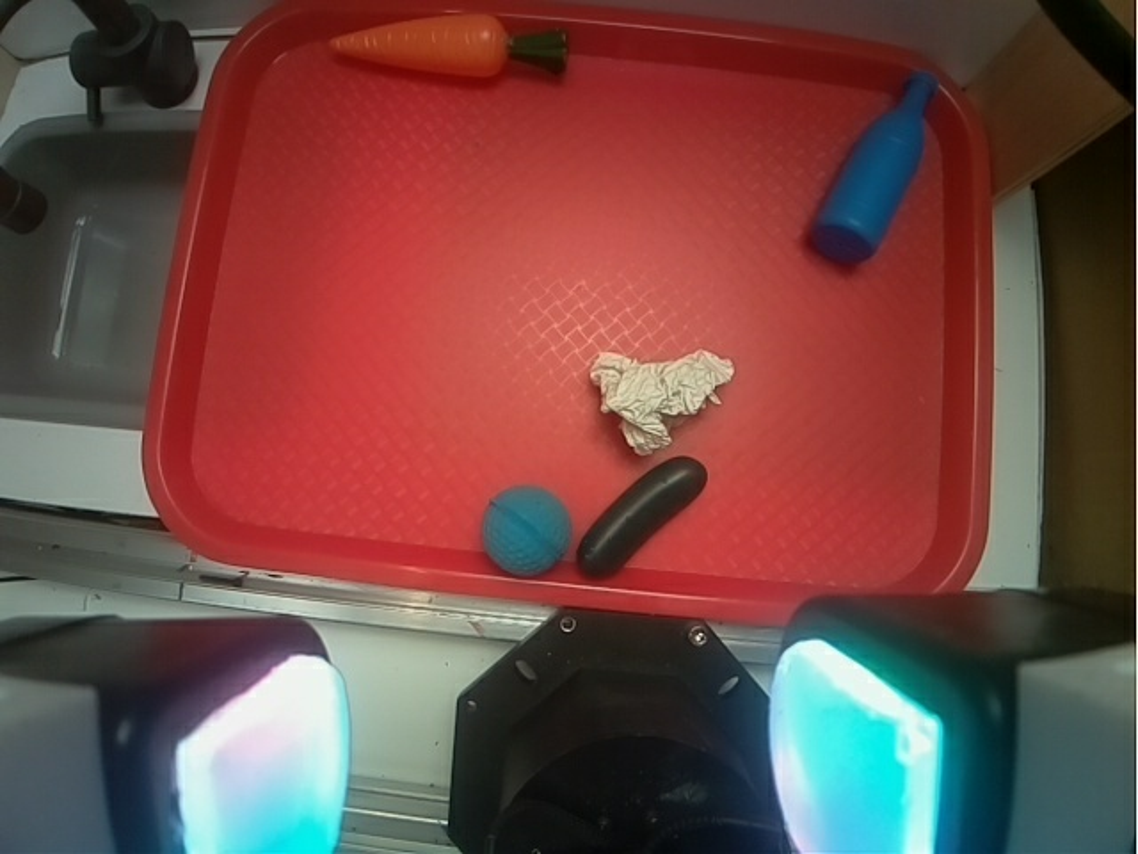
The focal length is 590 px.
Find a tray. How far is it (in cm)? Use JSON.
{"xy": [354, 267], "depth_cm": 30.7}
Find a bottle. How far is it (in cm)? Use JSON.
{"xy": [873, 175], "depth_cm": 28.5}
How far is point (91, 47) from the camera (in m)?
0.29
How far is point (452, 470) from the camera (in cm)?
29.6
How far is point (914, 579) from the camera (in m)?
0.28
